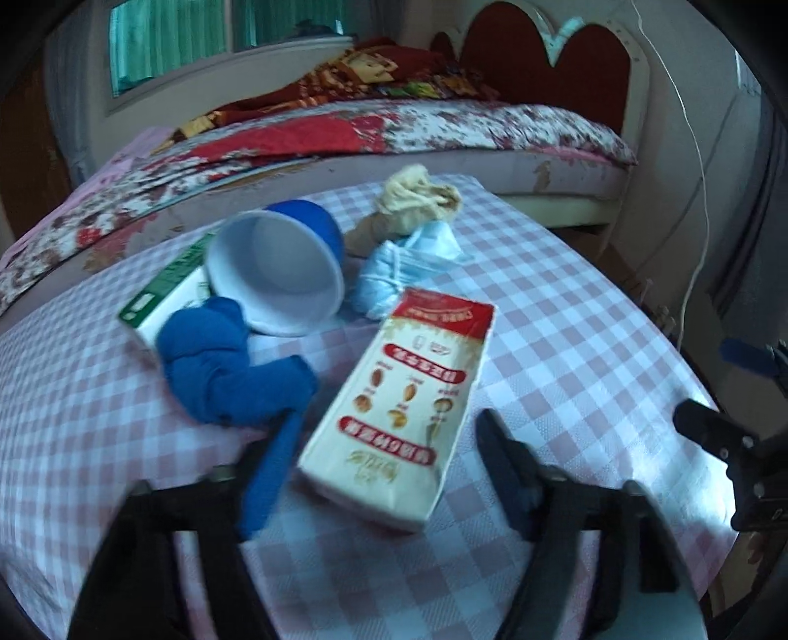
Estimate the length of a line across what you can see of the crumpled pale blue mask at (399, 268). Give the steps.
True size ≈ 7.8 cm
Opposite edges: (349, 304), (452, 232)
Apparent size = √((452 − 349)² + (304 − 232)²) = 126 px
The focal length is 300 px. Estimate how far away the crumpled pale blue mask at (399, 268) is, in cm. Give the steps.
Depth = focal length × true size / apparent size = 300 × 7.8 / 126 = 18.6 cm
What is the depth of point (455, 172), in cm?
46.2
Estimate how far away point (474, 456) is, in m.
0.128
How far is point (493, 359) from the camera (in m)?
0.165
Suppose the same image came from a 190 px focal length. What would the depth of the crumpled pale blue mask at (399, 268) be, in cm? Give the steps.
Depth = focal length × true size / apparent size = 190 × 7.8 / 126 = 11.8 cm
